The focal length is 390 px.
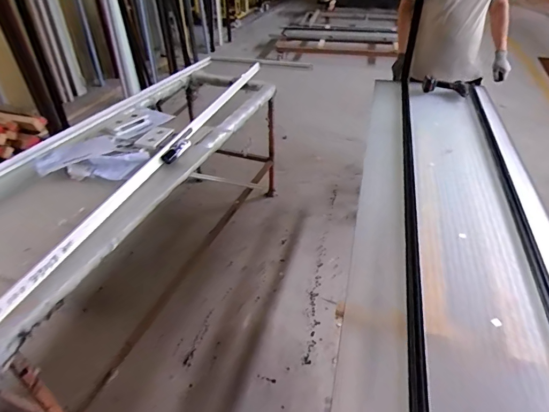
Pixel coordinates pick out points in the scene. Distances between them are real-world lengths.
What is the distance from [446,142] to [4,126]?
209.7 centimetres

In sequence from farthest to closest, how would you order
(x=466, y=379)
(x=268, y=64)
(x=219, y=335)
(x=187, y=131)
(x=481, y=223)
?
(x=268, y=64) → (x=219, y=335) → (x=187, y=131) → (x=481, y=223) → (x=466, y=379)

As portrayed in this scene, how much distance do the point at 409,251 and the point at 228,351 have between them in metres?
1.108

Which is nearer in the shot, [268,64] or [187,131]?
[187,131]

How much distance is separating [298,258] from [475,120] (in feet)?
3.948

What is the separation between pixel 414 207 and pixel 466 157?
463 mm

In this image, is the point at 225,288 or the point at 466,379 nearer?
the point at 466,379

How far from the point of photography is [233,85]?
2222 mm

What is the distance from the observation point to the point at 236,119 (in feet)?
6.519

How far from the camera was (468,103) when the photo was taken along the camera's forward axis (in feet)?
6.392

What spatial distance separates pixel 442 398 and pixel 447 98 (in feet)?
5.478

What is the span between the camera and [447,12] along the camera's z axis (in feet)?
7.132

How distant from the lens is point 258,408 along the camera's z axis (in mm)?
1597

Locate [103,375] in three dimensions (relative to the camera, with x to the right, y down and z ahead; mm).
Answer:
(-649, 645, 1467)

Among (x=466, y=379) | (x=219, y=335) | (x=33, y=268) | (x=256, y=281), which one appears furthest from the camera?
(x=256, y=281)

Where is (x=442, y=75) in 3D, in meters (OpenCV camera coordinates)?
(0.998, -0.772, 2.289)

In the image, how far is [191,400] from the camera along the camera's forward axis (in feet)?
5.304

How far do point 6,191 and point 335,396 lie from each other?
1.459 m

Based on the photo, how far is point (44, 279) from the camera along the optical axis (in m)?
1.019

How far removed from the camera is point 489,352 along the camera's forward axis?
85.9 cm

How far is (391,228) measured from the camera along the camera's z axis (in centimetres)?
118.0

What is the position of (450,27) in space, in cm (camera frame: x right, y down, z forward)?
(100.7, -101.9, 220.5)

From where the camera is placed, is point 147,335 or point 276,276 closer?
point 147,335
